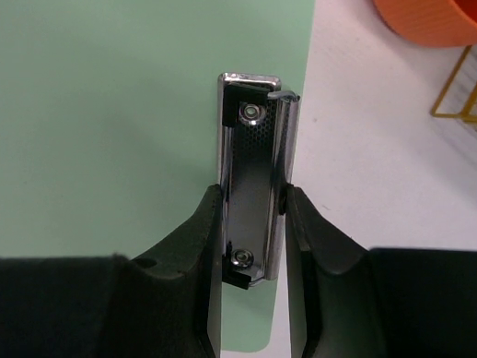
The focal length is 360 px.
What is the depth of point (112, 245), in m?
0.17
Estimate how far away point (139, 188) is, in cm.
15.7
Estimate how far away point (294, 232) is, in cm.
9.7
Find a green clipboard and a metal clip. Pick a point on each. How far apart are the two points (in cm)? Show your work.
Green clipboard: pixel (104, 23), depth ≈ 12.9 cm
Metal clip: pixel (258, 113), depth ≈ 13.0 cm
Gap across the image ≈ 6.4 cm
Depth gap = 13.0 - 12.9 = 0.1 cm
Distance = √(gap across the image² + depth gap²) = √(6.4² + 0.1²) = 6.4 cm
